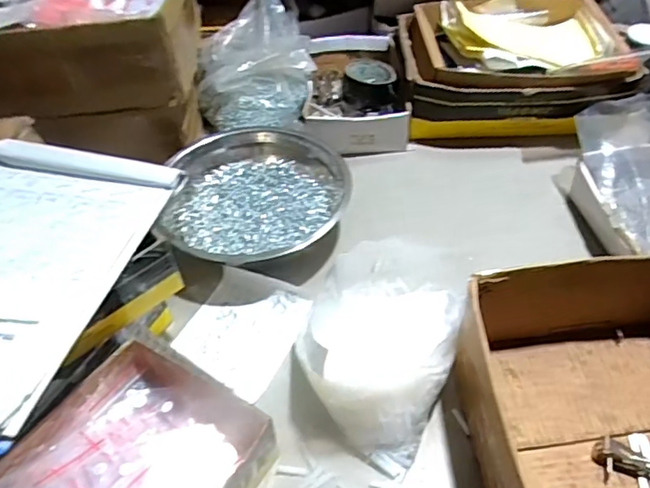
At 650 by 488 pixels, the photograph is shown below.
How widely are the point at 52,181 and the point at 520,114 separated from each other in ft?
2.058

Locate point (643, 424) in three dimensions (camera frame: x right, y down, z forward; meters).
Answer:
(0.317, 0.179, 0.541)

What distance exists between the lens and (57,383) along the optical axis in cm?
52.2

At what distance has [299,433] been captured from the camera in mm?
561

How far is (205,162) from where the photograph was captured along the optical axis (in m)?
0.748

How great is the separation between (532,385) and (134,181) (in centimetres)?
46.4

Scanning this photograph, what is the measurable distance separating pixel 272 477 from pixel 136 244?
0.254m

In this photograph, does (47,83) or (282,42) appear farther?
(282,42)

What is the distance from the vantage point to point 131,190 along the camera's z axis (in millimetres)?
577

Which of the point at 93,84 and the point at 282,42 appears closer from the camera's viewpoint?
the point at 93,84

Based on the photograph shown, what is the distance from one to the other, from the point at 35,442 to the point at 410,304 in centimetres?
37.0

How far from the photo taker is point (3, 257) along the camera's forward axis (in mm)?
524

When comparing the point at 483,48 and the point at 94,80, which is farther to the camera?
the point at 483,48

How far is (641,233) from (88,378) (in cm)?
62.7

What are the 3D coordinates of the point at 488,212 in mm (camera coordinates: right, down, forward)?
(226, -44, 763)

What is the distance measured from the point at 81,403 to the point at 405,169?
0.502 meters

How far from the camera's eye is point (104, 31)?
0.673 m

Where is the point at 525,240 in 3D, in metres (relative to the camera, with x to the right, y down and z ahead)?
(0.258, -0.004, 0.706)

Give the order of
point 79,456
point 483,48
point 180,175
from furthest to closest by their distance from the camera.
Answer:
point 483,48, point 180,175, point 79,456

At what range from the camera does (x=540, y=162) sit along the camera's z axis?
818 millimetres

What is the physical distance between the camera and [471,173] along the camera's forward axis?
2.652ft

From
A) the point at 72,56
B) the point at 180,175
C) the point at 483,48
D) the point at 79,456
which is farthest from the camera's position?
the point at 483,48

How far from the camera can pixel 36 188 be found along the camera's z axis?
23.00 inches
